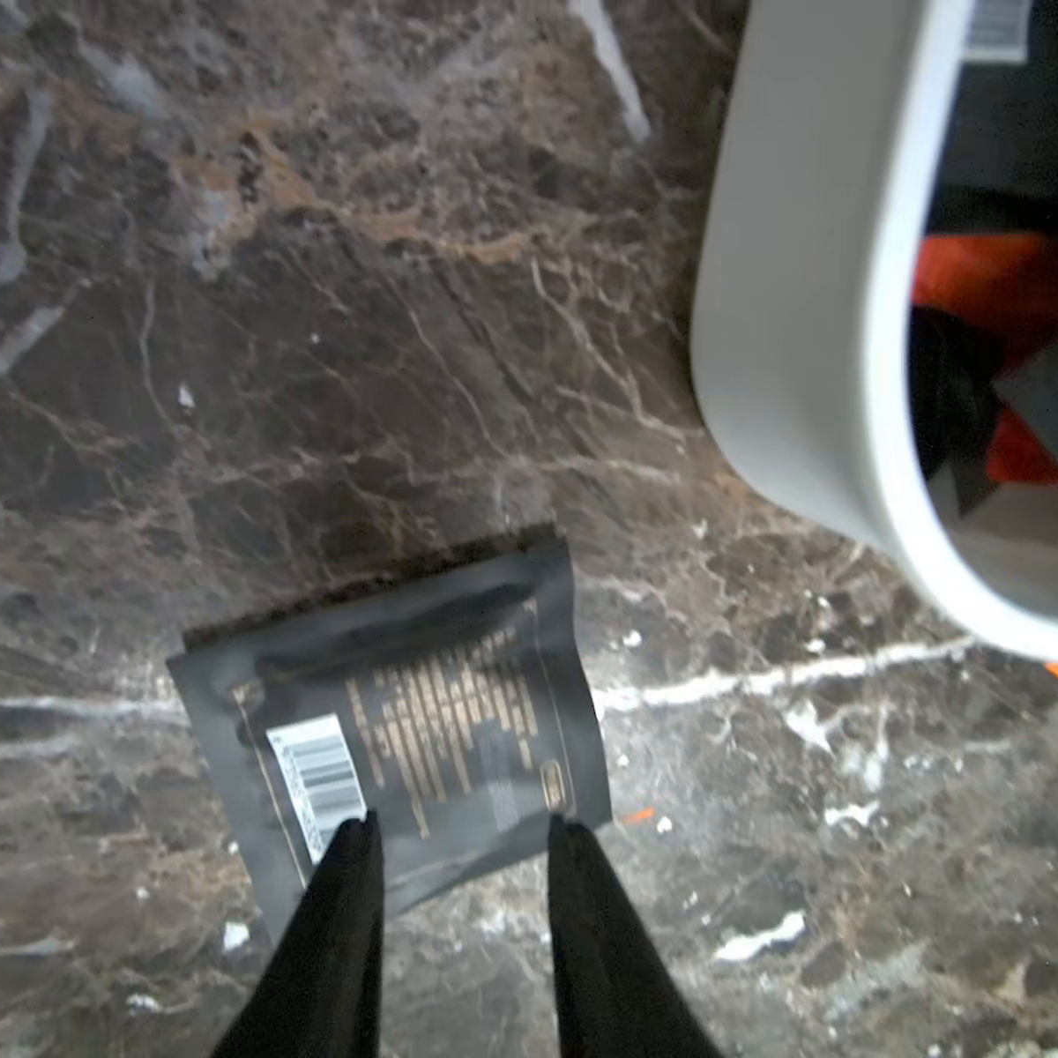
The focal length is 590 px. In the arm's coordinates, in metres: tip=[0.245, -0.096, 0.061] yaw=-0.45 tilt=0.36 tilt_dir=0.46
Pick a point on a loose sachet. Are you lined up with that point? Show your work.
Loose sachet: at (420, 704)
Where the gripper would land: (437, 711)
Gap right in the picture ~ -0.004 m
Gap up in the picture ~ 0.002 m
Picture right, in the arm's axes = (cos(yaw), sin(yaw)) = (cos(-0.45), sin(-0.45)) = (0.900, -0.435)
Picture up, in the arm's axes = (-sin(yaw), cos(yaw)) = (0.435, 0.900)
Move = gap right * picture right + gap up * picture up = -0.004 * (0.900, -0.435) + 0.002 * (0.435, 0.900) = (-0.003, 0.004) m
Goal = tip + move = (0.245, -0.096) + (-0.003, 0.004) = (0.242, -0.092) m
Distance to move = sqrt((-0.003)**2 + 0.004**2) = 0.005 m
Lined up (within 0.02 m)? 0.005 < 0.02, so yes
